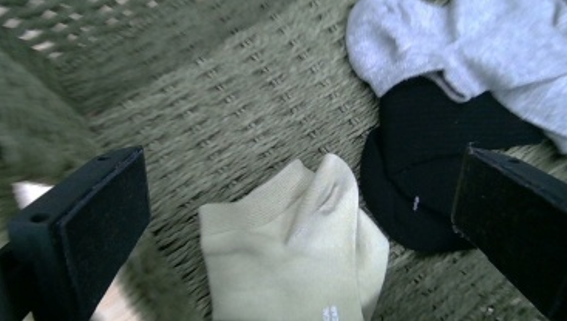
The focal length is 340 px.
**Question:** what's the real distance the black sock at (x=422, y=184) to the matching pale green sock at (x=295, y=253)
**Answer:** The matching pale green sock at (x=295, y=253) lies at a distance from the black sock at (x=422, y=184) of about 8.2 cm.

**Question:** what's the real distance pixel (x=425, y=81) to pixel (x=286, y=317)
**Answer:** Pixel (x=286, y=317) lies at a distance from pixel (x=425, y=81) of about 15.0 cm.

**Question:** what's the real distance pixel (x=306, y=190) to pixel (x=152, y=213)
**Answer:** Pixel (x=152, y=213) lies at a distance from pixel (x=306, y=190) of about 8.7 cm.

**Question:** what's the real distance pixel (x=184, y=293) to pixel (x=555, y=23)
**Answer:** Pixel (x=555, y=23) lies at a distance from pixel (x=184, y=293) of about 26.8 cm.

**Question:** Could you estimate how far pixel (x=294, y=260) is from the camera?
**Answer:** In this image, the depth of pixel (x=294, y=260) is roughly 17.0 cm.

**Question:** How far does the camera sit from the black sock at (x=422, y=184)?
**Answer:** Relative to the camera, the black sock at (x=422, y=184) sits at a depth of 19.0 cm.

